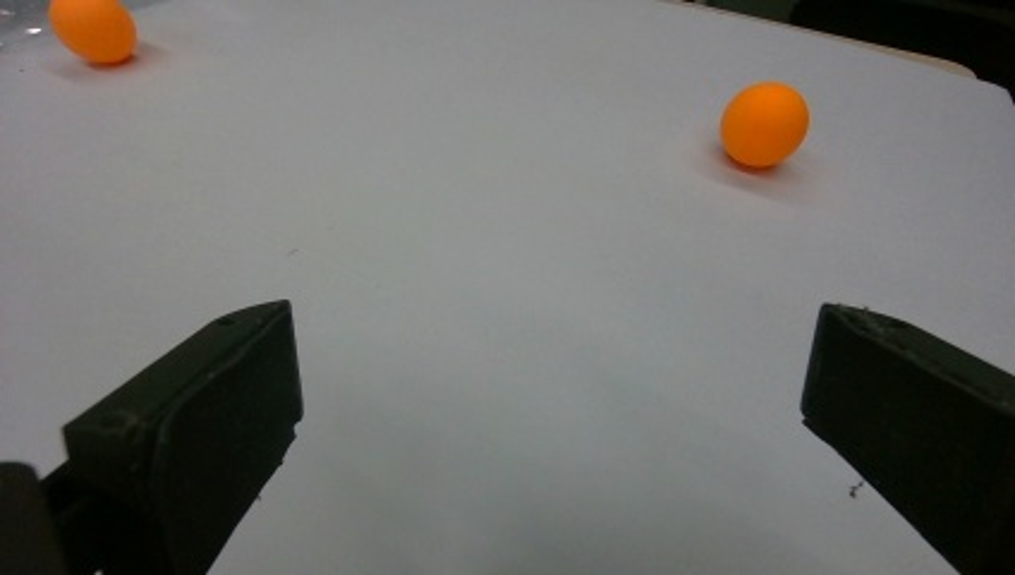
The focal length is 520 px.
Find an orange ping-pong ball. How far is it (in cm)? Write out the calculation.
Position in the image: (767, 116)
Edges: (764, 82), (764, 166)
Apparent size = 166 - 82 = 84 px
Actual size ≈ 3.8 cm
Depth = focal length · actual size / apparent size = 520 · 3.8 / 84 = 23.5 cm
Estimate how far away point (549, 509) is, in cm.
14.8
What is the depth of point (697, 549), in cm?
14.2
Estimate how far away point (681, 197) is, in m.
0.250
